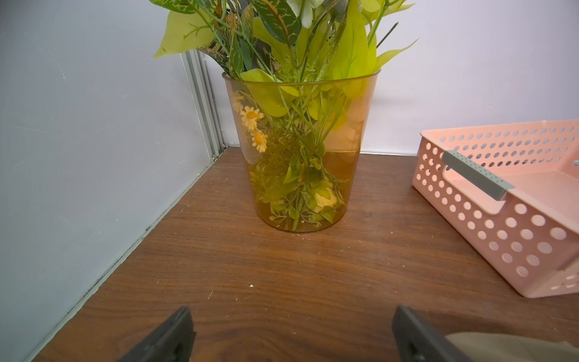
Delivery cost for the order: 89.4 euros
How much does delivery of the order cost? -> 89.4 euros
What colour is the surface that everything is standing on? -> Brown
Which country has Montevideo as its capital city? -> Uruguay
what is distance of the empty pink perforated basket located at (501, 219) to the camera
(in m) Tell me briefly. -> The empty pink perforated basket located at (501, 219) lies at roughly 0.204 m from the camera.
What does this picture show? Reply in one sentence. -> A see-through amber container of leafy stems and flowers stands on a brown wood-grain surface near a pink perforated basket, with dark gripper fingers at the bottom edge.
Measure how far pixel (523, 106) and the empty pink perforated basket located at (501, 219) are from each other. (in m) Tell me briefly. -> From pixel (523, 106) to the empty pink perforated basket located at (501, 219) it is 0.317 m.
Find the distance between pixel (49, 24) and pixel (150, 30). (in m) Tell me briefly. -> As the crow flies, pixel (49, 24) to pixel (150, 30) is 0.137 m.
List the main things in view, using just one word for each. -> Vase, flowers, basket, table, wall, gripper
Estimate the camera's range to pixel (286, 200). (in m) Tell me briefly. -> Pixel (286, 200) is at a depth of 0.247 m.
